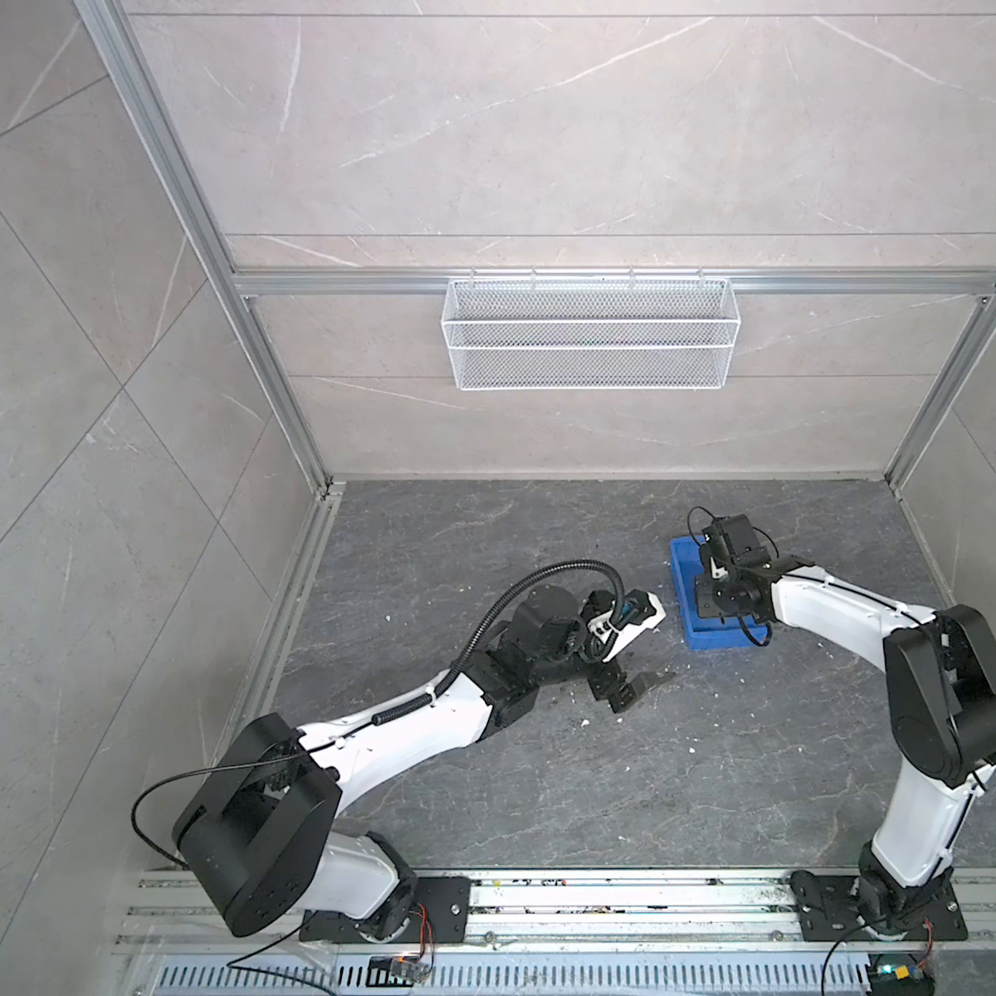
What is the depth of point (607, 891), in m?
0.776
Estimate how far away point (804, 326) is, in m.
1.013
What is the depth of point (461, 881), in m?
0.767
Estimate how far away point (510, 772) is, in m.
0.862
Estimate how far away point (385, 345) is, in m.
1.038
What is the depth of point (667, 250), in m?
0.917
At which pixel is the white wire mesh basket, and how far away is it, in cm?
(631, 342), 90.1 cm
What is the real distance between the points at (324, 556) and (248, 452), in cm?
22.1
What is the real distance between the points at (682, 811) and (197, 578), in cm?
76.5
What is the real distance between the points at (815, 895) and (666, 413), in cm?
80.5
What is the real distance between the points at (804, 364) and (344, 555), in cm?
90.1
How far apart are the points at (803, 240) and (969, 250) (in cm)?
26.2
